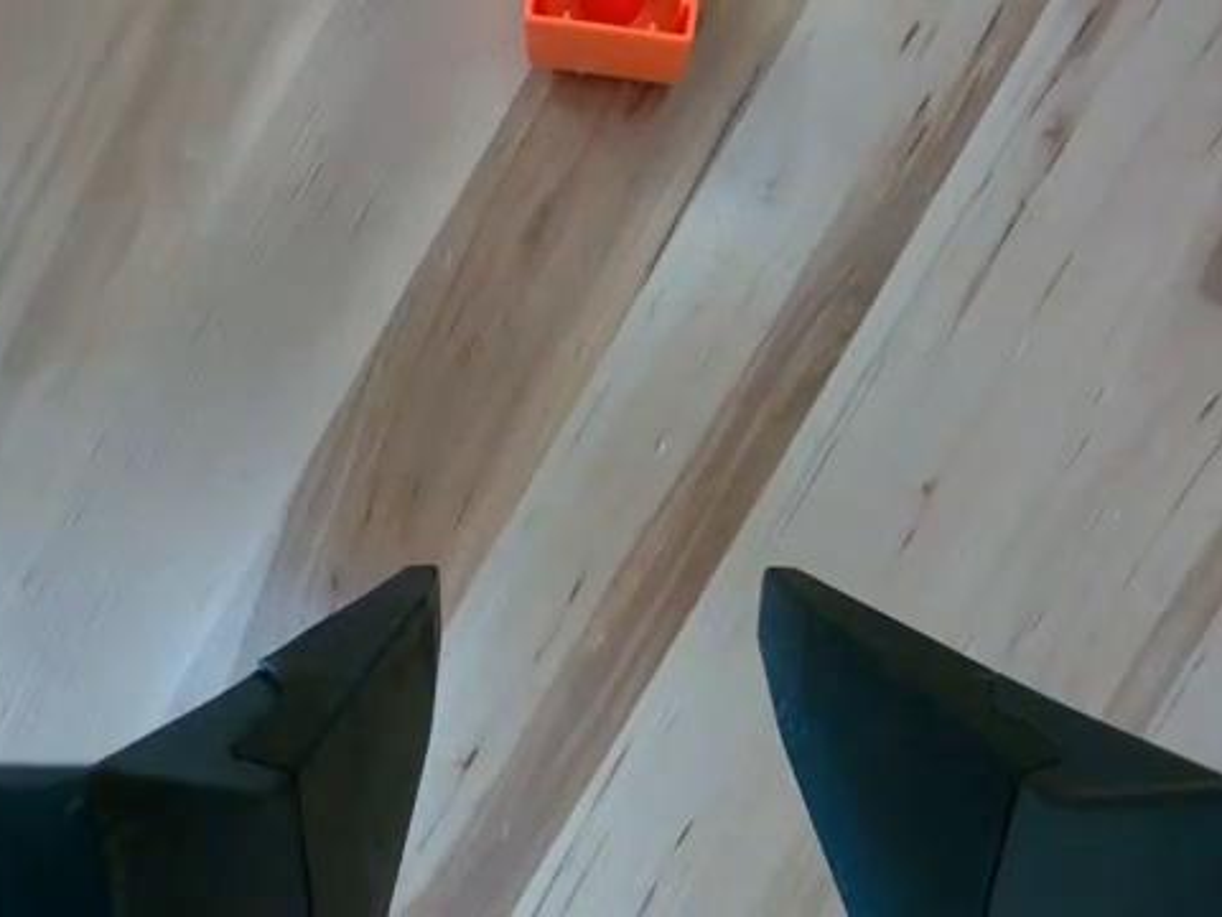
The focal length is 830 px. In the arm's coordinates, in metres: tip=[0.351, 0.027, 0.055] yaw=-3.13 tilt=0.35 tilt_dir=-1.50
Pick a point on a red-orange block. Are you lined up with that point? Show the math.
Red-orange block: at (625, 39)
Spot straight below the gripper: (594, 556)
Offset right in the picture ≈ 0.006 m
Offset up in the picture ≈ 0.101 m
Picture right, in the arm's axes = (cos(yaw), sin(yaw)) = (cos(-3.13), sin(-3.13)) = (-1.000, -0.012)
Picture up, in the arm's axes = (-sin(yaw), cos(yaw)) = (0.012, -1.000)
Move = offset right · picture right + offset up · picture up = 0.006 · (-1.000, -0.012) + 0.101 · (0.012, -1.000) = (-0.005, -0.101) m
Goal = tip + move = (0.351, 0.027) + (-0.005, -0.101) = (0.346, -0.074) m
Distance to move = √((-0.005)² + (-0.101)²) = 0.101 m
Lined up (within 0.02 m)? 0.101 ≥ 0.02, so no
